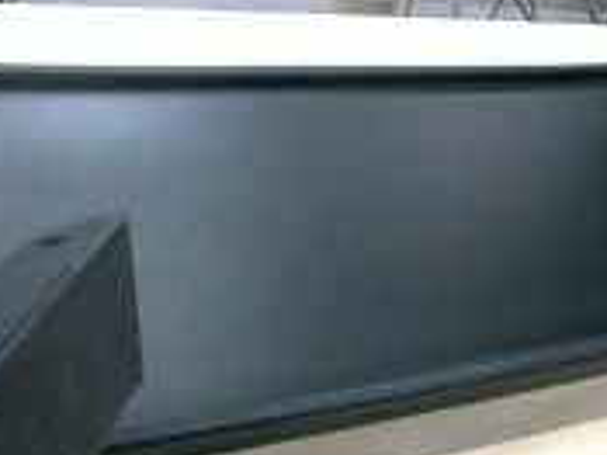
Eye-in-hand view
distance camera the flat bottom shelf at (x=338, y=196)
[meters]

0.15 meters

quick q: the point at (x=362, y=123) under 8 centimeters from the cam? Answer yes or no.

no

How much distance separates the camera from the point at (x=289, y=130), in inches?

7 inches

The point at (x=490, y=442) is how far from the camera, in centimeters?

11 centimeters

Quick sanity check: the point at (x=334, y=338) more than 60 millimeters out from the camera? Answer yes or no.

yes

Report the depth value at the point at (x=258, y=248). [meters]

0.14 meters

